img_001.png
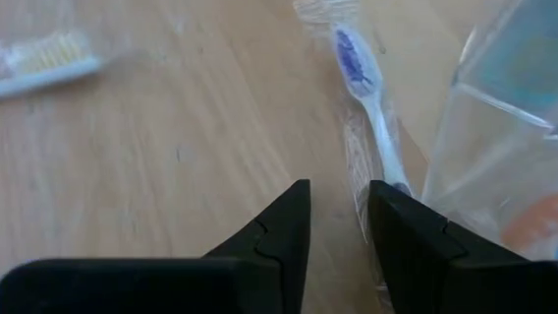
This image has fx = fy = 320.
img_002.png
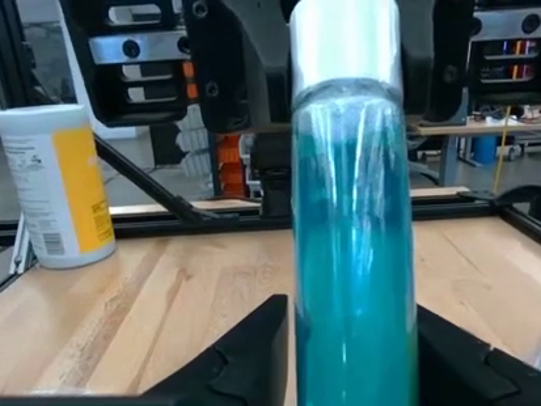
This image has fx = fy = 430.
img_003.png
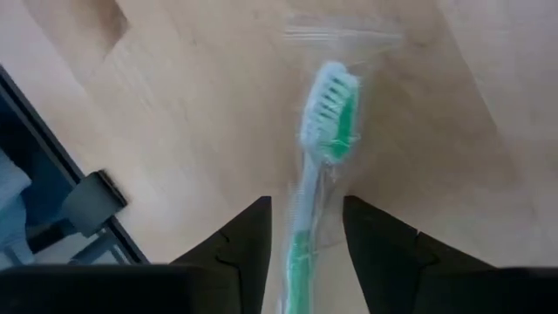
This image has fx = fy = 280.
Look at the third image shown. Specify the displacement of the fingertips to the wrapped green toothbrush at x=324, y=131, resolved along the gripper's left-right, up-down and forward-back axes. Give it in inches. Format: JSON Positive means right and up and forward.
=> {"right_in": 0, "up_in": 1, "forward_in": 0}
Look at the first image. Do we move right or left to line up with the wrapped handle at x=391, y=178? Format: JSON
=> {"estimate": "right"}
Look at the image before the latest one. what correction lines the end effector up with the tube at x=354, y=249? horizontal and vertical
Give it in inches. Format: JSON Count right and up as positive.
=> {"right_in": 0, "up_in": 1}
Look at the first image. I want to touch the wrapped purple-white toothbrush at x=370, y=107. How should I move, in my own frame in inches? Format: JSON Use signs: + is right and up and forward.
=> {"right_in": 0, "up_in": 1, "forward_in": 0}
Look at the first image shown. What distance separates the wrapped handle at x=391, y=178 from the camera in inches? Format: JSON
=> {"estimate_in": 4}
